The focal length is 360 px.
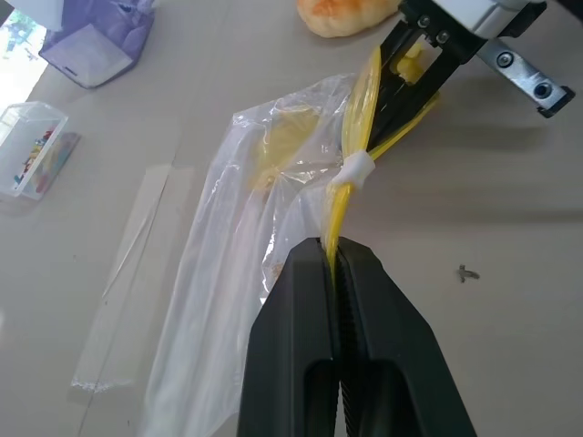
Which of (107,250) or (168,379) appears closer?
(168,379)

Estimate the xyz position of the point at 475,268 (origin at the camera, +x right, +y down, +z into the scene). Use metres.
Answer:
(0.075, 0.018, 0.144)

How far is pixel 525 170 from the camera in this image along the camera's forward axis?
15.2 centimetres

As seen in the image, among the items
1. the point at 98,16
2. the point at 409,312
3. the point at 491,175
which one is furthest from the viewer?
the point at 98,16

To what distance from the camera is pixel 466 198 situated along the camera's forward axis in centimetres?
15.8

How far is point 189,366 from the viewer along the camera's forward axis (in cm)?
19.3

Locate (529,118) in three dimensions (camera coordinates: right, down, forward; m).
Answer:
(0.108, -0.048, 0.160)

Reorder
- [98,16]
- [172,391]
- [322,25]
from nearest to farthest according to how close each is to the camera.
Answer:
[172,391] → [322,25] → [98,16]

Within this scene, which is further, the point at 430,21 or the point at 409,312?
the point at 430,21

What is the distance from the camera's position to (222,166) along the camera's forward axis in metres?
0.250

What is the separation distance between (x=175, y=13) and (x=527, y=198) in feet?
1.413

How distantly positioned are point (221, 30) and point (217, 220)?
0.720 ft

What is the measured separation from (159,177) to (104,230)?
0.065 metres

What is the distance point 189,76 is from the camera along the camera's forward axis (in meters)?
0.336

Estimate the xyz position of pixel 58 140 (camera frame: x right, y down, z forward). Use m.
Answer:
(-0.249, -0.090, 0.383)

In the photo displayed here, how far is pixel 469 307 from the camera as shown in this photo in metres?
0.139

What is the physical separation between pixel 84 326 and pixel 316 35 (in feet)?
0.889

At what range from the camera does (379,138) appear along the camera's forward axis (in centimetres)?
16.6

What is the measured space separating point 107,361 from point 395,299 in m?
0.221

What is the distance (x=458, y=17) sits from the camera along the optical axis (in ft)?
0.414

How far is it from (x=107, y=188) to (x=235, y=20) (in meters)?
0.199

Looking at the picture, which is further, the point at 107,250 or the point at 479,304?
the point at 107,250

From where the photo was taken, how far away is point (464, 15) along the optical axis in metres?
0.124
